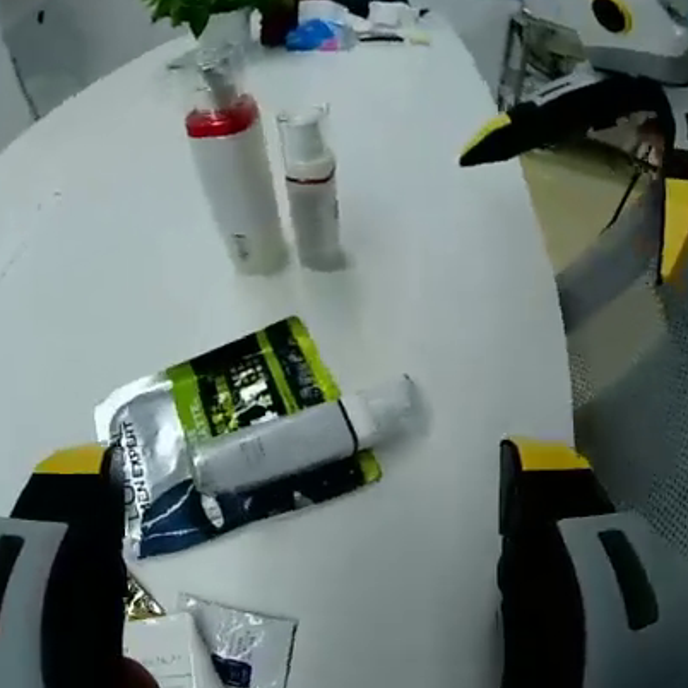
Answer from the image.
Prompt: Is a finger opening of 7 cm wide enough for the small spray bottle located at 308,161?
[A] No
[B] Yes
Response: B

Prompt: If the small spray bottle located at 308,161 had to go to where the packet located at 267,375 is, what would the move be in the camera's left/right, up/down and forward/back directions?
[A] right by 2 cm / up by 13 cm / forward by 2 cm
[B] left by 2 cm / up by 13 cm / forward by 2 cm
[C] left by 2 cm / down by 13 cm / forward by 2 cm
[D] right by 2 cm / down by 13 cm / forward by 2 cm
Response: C

